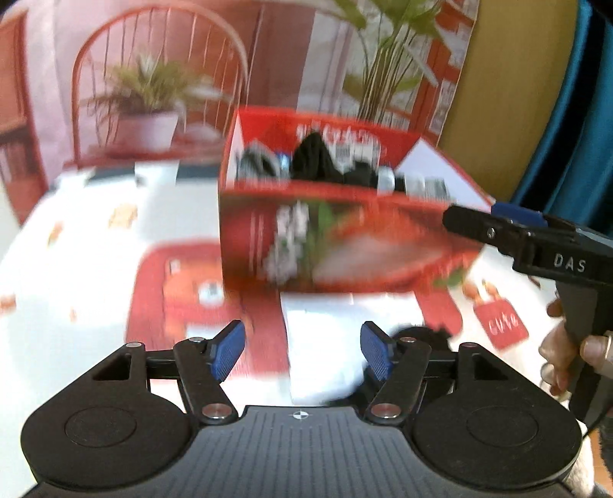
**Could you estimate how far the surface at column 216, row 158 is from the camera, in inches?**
It's roughly 23.9in from the lens.

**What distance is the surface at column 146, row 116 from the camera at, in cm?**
Maybe 49.1cm.

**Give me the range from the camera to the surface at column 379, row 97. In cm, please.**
Looks like 56.3cm.

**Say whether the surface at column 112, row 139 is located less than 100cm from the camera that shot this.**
yes

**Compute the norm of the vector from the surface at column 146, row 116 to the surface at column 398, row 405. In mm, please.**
That's roughly 644mm.

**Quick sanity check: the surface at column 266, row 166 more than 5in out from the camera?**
yes

